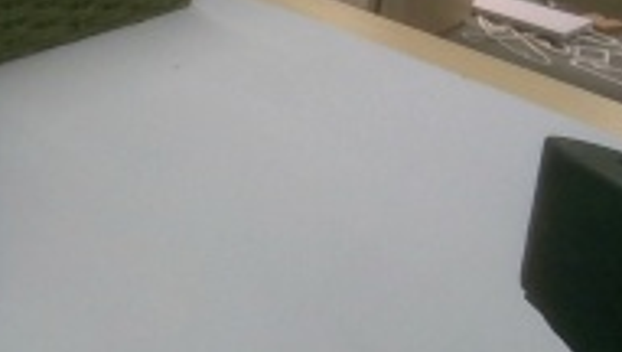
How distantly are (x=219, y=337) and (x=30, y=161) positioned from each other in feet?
0.476

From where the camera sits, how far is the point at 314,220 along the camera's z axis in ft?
1.120

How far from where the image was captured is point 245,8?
0.548 metres

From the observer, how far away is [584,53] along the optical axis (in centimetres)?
232.4

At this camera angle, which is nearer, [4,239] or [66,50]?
[4,239]

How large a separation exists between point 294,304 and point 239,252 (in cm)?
3.7

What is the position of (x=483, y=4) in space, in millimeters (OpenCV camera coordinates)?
(572, -585, 2493)

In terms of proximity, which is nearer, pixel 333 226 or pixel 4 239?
pixel 4 239

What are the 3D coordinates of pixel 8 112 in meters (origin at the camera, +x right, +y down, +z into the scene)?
(-0.171, -0.035, 0.377)

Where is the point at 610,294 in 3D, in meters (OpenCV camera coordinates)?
(0.036, 0.014, 0.094)

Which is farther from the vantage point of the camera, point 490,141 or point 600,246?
point 490,141

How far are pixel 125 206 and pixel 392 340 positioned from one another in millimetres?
133

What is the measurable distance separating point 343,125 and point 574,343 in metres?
0.322

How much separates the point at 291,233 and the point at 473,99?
0.625ft

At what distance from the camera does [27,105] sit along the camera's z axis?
38.7cm

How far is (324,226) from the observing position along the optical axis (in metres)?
0.338

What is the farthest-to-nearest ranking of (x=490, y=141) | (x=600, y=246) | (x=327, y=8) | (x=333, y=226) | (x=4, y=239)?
1. (x=327, y=8)
2. (x=490, y=141)
3. (x=333, y=226)
4. (x=4, y=239)
5. (x=600, y=246)

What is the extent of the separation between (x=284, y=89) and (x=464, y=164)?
117 millimetres

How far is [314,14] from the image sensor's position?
0.573 m

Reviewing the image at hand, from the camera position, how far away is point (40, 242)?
297 millimetres

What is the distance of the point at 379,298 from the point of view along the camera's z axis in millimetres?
304

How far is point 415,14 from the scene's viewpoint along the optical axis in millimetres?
2158

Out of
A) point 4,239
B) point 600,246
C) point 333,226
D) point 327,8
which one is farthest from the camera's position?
point 327,8
